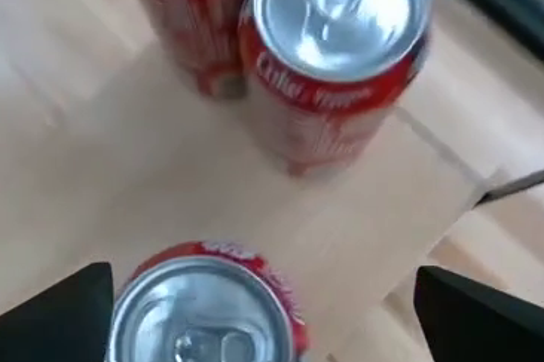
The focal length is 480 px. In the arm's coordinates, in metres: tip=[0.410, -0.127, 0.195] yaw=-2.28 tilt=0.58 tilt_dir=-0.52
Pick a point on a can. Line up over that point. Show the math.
Can: pixel (202, 352)
Spot straight below the gripper: (280, 285)
Offset right in the image ~ -0.021 m
Offset up in the image ~ -0.018 m
Image right, in the arm's axes = (cos(yaw), sin(yaw)) = (cos(-2.28), sin(-2.28)) = (-0.651, -0.759)
Image up, in the arm's axes = (-sin(yaw), cos(yaw)) = (0.759, -0.651)
Move = offset right * image right + offset up * image up = -0.021 * (-0.651, -0.759) + (-0.018) * (0.759, -0.651) = (0.000, 0.028) m
New position = tip + move = (0.410, -0.127) + (0.000, 0.028) = (0.410, -0.099) m
Length of the move = sqrt(0.000**2 + 0.028**2) = 0.028 m
Already lined up (within 0.02 m)? 0.028 >= 0.02, so no
